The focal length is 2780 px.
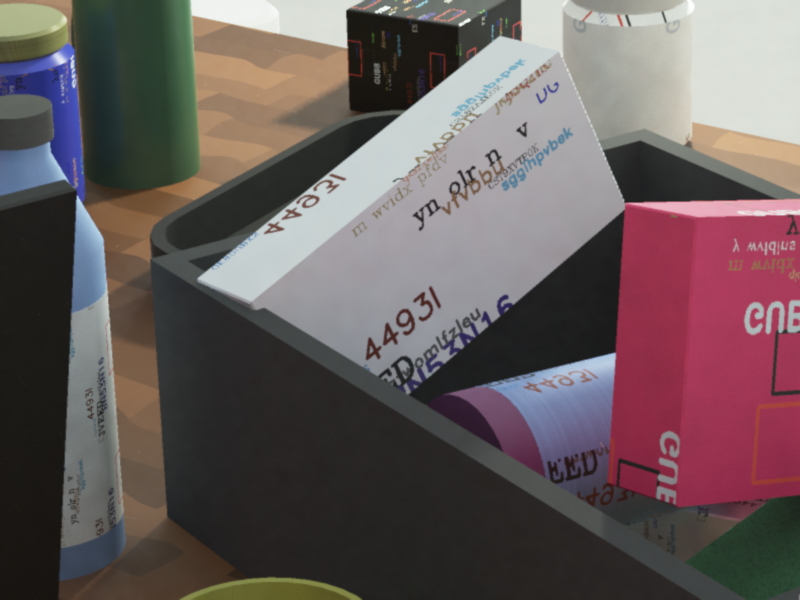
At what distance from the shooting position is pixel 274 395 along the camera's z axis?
108.4cm

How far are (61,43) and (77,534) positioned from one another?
0.424 m

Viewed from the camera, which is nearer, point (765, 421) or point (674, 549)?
point (765, 421)

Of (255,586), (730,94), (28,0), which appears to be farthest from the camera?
(730,94)

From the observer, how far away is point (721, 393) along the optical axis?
94.0 centimetres

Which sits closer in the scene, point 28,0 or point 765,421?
point 765,421

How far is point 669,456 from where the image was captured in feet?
3.080

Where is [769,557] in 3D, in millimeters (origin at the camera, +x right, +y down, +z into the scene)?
(132, 92, 992)

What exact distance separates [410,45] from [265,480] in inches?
22.79

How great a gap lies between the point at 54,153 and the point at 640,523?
50.9 cm

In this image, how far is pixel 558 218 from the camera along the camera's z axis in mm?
1178

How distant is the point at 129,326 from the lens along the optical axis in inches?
54.55

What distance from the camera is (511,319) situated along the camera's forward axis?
4.116 feet

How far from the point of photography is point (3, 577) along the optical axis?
1.043 m

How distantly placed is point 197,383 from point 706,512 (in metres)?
0.214

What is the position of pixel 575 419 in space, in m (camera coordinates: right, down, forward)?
(0.065, 0.044, 1.031)

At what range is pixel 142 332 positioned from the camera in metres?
1.378
